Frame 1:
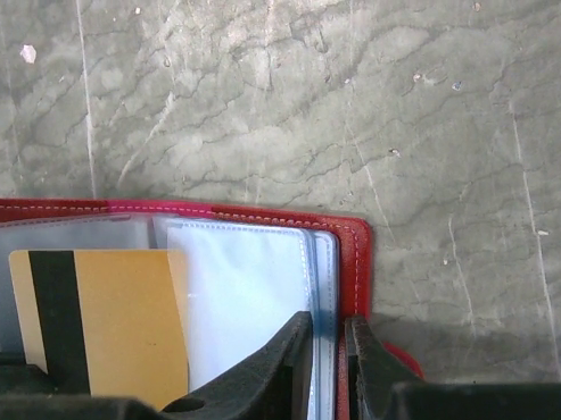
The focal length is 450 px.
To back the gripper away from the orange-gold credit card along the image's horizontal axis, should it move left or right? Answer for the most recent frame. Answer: Right
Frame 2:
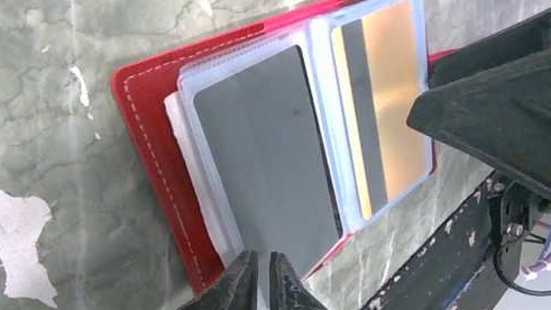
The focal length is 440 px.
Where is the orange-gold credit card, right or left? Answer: Right
